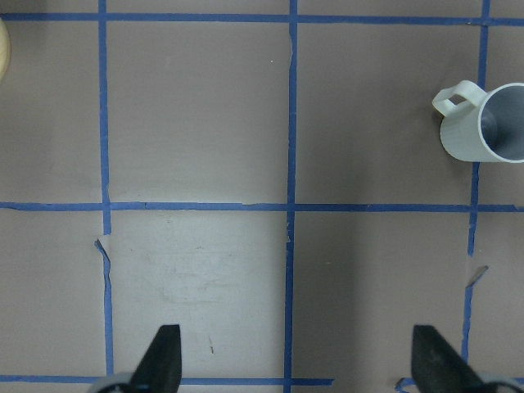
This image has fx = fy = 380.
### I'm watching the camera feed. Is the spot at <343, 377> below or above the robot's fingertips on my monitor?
below

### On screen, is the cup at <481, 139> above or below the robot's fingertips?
above

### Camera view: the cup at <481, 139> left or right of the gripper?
right

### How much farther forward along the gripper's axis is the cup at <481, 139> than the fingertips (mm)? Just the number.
252

